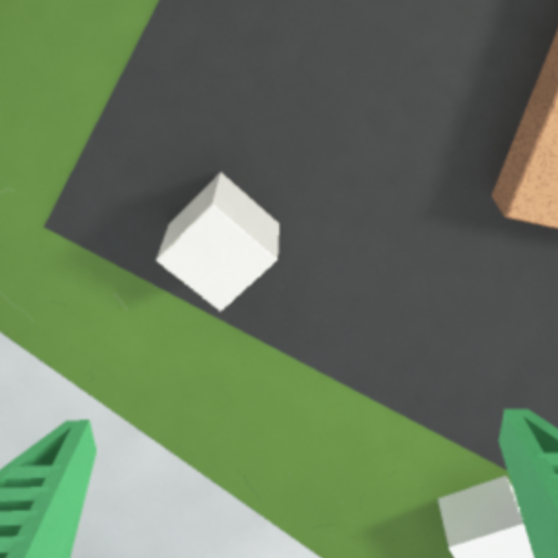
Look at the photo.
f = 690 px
How far are you from the block located at [489, 540]? Measure from the fingertips.
[A] 259 mm
[B] 447 mm
[C] 772 mm
[D] 150 mm
-> [A] 259 mm
Should the TCP slide left or right to align with the cube located at [219, 243]?
[A] right
[B] left
-> [B] left
What forward distance along the tool axis separates the fingertips from the cube located at [219, 243]?
[A] 89 mm
[B] 135 mm
-> [B] 135 mm
Where does the surface at [258, 104] sit, left or right, with respect to the gripper?
[A] left
[B] right
-> [A] left
